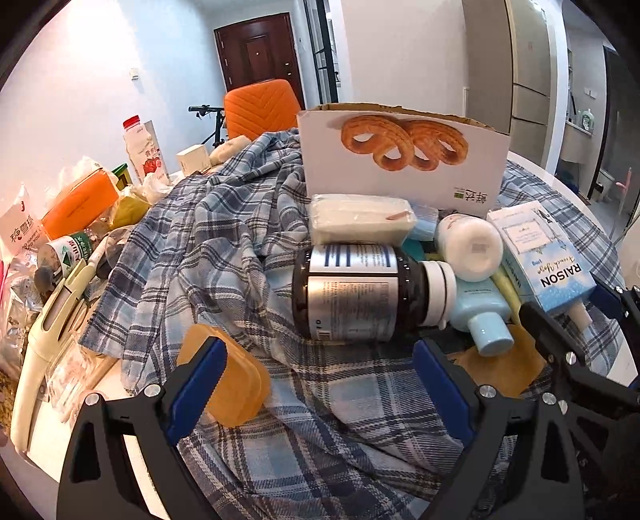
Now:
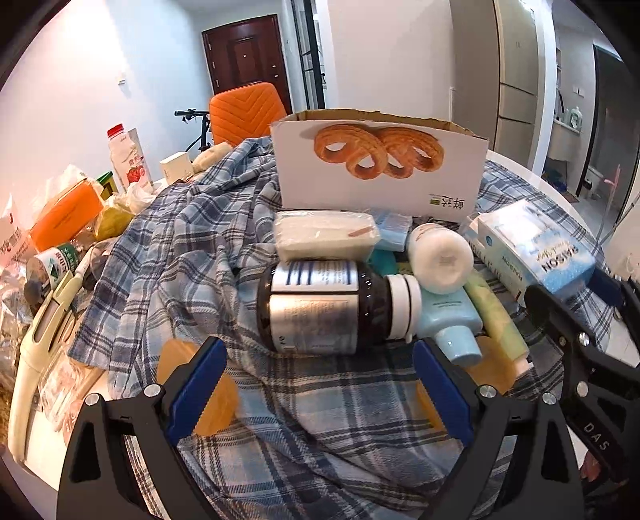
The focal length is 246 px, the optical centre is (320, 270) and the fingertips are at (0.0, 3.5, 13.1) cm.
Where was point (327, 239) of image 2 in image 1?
[365, 222]
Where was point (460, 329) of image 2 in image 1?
[491, 316]
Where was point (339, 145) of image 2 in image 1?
[366, 135]
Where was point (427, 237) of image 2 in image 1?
[459, 225]
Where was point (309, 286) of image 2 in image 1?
[348, 267]
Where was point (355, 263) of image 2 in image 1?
[392, 247]
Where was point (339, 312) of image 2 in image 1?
[379, 294]
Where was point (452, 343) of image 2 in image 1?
[484, 330]
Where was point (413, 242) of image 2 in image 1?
[443, 230]
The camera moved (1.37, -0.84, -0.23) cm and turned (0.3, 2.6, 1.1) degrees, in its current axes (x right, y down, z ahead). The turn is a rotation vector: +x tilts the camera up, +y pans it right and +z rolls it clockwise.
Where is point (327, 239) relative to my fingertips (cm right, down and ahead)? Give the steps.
In image 1: (365, 222)
Lens distortion: small
Without the rotation = (365, 222) rotated by (-0.3, -2.6, -1.1) degrees = (353, 223)
Disparity in x = 353 - 327 = 26 px
Pixels from centre = 353 - 320 = 33 px
Depth = (focal length * move right - pixels from centre * move ahead) / disparity = (246 * 1.37 - 33 * (-0.23)) / 26 = (337.02 - (-7.59)) / 26 = 344.61 / 26 = 13.3 cm
Right of the camera = (x - centre x) * depth / focal length = (327 - 320) * 13.3 / 246 = 0.4 cm
Down from the camera = (y - centre y) * depth / focal length = (239 - 270) * 13.3 / 246 = -1.7 cm
From the fingertips = (right, down, depth) - fingertips = (0.4, -1.7, 13.3) - (0.0, 3.5, 13.1) = (0.4, -5.2, 0.2) cm
Between the fingers? no
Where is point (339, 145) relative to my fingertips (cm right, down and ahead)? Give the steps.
In image 1: (366, 135)
Lens distortion: too large to triangulate
Depth by eye ~ 20.4 cm
Right of the camera ~ 1.8 cm
Down from the camera ~ -11.5 cm
From the fingertips = (right, down, depth) - fingertips = (1.8, -11.5, 20.4) - (0.0, 3.5, 13.1) = (1.8, -15.0, 7.3) cm
Between the fingers? no
